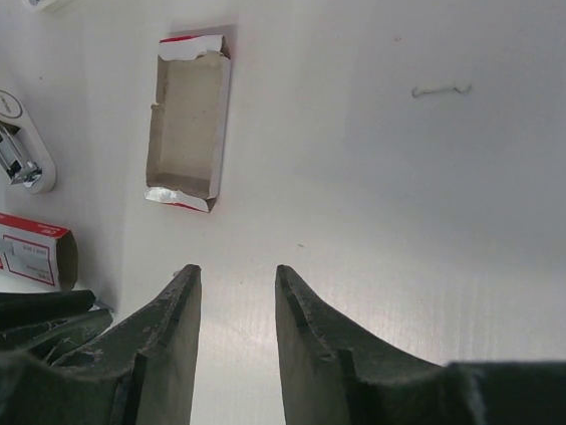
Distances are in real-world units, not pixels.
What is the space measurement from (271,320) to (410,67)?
13.0 cm

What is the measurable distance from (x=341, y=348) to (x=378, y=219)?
0.115m

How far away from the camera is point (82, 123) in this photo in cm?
24.0

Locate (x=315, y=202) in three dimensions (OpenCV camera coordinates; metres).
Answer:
(0.014, -0.004, 0.198)

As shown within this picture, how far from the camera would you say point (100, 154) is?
238 mm

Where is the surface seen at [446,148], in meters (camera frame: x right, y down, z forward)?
(0.063, -0.025, 0.176)

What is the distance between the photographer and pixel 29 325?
0.206m

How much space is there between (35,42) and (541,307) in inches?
11.46

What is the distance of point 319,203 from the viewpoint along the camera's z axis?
197 mm

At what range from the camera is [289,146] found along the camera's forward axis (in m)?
0.199

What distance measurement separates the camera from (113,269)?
0.247m

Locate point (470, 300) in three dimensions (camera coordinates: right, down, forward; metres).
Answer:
(0.075, 0.036, 0.181)

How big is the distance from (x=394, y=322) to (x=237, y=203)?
0.297ft

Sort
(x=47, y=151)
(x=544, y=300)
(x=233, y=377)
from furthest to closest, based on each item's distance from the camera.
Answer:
(x=47, y=151), (x=233, y=377), (x=544, y=300)

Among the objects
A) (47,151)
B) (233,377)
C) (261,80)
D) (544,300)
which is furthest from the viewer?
(47,151)

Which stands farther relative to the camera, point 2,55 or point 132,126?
point 2,55

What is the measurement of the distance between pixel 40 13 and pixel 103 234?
5.29 inches

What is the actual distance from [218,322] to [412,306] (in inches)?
3.87

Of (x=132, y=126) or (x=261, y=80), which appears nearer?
(x=261, y=80)

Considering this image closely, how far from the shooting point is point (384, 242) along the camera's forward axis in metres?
0.190

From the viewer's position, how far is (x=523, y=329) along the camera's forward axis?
175 millimetres

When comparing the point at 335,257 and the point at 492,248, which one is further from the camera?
the point at 335,257

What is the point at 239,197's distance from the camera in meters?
0.211
